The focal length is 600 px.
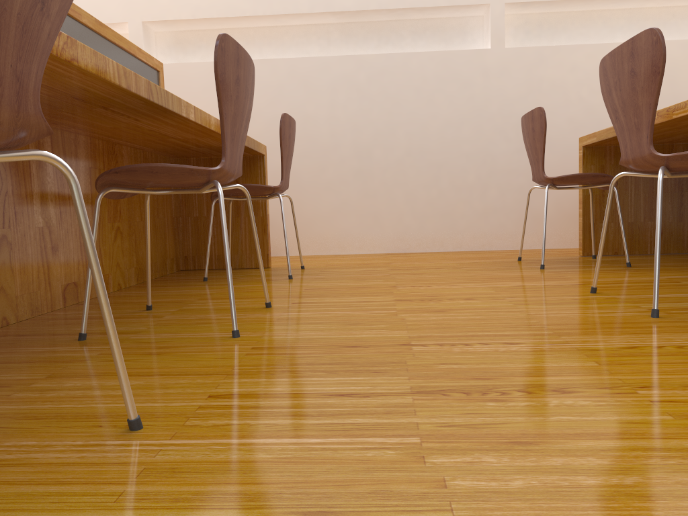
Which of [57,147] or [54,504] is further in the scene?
[57,147]

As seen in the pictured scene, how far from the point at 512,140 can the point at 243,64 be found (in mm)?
2482

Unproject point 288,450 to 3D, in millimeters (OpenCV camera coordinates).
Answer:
(-65, 227, 702)

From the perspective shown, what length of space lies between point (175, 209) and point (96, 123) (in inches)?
46.5

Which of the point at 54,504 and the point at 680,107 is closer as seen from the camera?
the point at 54,504

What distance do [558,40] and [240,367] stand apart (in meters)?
3.44

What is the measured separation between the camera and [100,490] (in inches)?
24.2

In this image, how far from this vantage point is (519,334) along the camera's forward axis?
129cm

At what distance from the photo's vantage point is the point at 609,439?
71cm

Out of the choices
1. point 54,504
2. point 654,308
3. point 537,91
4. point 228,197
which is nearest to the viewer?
point 54,504

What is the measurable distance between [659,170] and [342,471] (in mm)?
1217

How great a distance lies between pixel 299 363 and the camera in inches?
43.4

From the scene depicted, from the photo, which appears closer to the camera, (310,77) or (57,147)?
(57,147)

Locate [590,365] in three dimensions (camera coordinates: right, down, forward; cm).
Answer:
(42, 19, 102)

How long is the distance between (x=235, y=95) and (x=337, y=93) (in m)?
2.29

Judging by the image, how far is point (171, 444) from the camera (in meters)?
0.73

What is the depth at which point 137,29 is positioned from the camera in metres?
3.66

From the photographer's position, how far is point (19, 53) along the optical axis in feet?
1.96

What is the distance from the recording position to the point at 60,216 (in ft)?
6.13

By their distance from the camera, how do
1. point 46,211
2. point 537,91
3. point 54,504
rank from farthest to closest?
point 537,91
point 46,211
point 54,504

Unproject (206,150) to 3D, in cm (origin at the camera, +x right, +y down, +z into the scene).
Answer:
(-60, -47, 261)

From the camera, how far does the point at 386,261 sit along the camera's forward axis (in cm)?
312

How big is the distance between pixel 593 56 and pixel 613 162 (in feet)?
2.91
